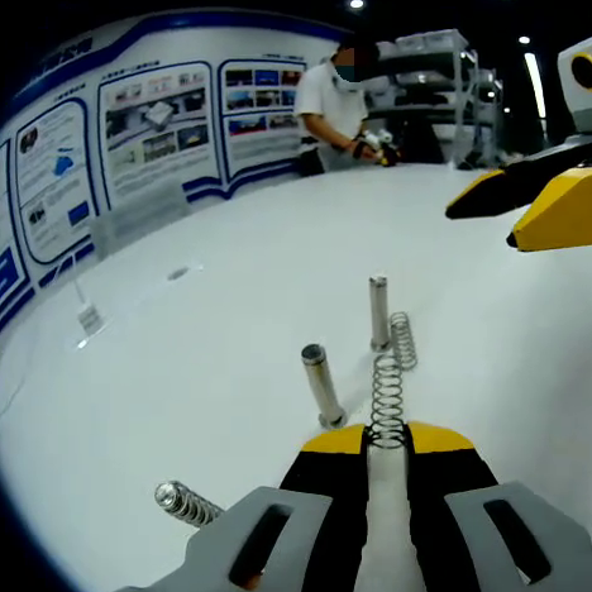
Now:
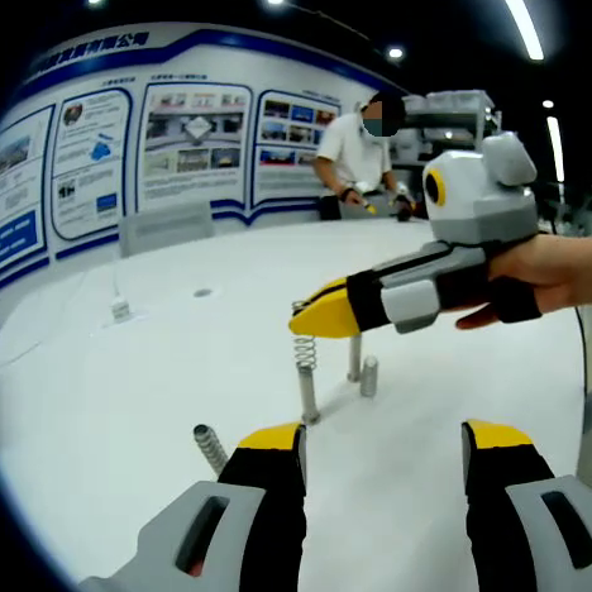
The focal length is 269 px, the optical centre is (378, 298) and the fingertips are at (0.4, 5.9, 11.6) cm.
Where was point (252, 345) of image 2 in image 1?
[240, 326]
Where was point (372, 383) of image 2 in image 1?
[408, 347]
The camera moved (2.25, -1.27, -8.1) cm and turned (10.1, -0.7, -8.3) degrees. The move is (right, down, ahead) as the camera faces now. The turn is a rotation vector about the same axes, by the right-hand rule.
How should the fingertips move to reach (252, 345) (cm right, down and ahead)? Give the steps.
In image 1: (240, 326)
Lens distortion: noticeable, but triangulation still works here
Corrected for the turn = (240, 326) rotated by (-10.1, 0.7, 8.3) degrees = (234, 354)
Parallax in x = 234 - 252 = -18 px
Pixels from centre = 234 - 378 = -144 px
Depth = (focal length * move right - pixels from centre * move ahead) / parallax = (269 * 2.25 - (-144) * (-8.1)) / (-18) = (605.25 - 1166.4) / (-18) = -561.15 / (-18) = 31.2 cm
Right of the camera: about -16.1 cm
Down from the camera: about 6.1 cm
From the fingertips = (right, down, depth) - fingertips = (-16.1, 6.1, 31.2) - (0.4, 5.9, 11.6) = (-16.5, 0.2, 19.6) cm
Between the fingers? no
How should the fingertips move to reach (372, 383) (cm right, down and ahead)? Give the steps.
In image 1: (408, 347)
Lens distortion: small
Corrected for the turn = (408, 347) rotated by (-10.1, 0.7, 8.3) degrees = (402, 402)
Parallax in x = 402 - 372 = 30 px
Pixels from centre = 402 - 378 = 24 px
Depth = (focal length * move right - pixels from centre * move ahead) / parallax = (269 * 2.25 - 24 * (-8.1)) / 30 = (605.25 - (-194.4)) / 30 = 799.65 / 30 = 26.7 cm
Right of the camera: about -0.6 cm
Down from the camera: about 8.8 cm
From the fingertips = (right, down, depth) - fingertips = (-0.6, 8.8, 26.7) - (0.4, 5.9, 11.6) = (-1.0, 2.9, 15.1) cm
Between the fingers? no
